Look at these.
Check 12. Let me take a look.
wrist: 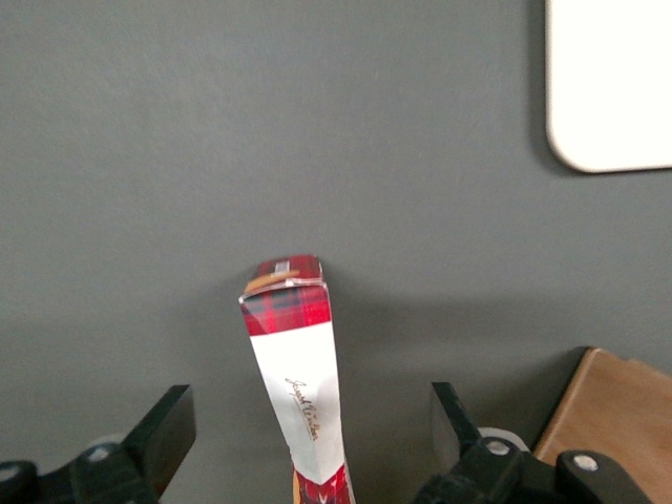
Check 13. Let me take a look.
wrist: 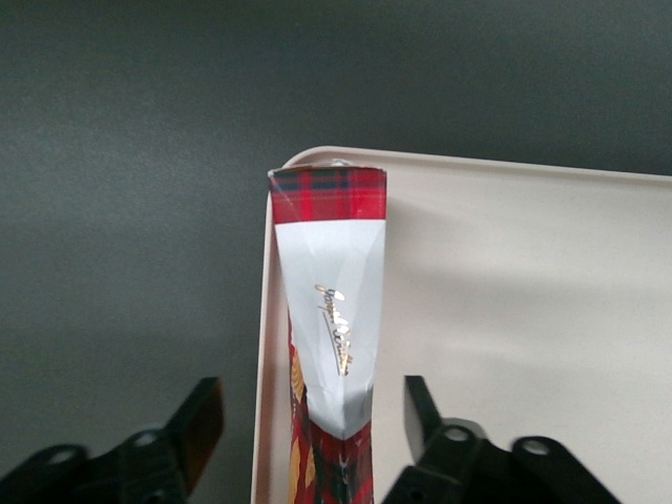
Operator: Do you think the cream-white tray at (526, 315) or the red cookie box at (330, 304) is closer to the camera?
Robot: That would be the red cookie box.
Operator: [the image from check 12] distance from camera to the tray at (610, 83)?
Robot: 27.8 cm or so.
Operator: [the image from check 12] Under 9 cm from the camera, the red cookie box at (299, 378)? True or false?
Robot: False
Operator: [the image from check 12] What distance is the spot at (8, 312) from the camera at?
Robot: About 27.2 cm.
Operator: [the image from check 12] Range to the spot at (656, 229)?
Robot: 30.0 cm.
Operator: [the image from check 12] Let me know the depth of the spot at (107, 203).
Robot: That's 26.7 cm.
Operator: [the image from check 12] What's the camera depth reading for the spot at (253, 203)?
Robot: 27.5 cm, roughly.
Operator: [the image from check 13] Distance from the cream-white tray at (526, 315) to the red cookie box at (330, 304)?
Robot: Best guess: 15.8 cm.
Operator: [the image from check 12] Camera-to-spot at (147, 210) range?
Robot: That's 27.0 cm.
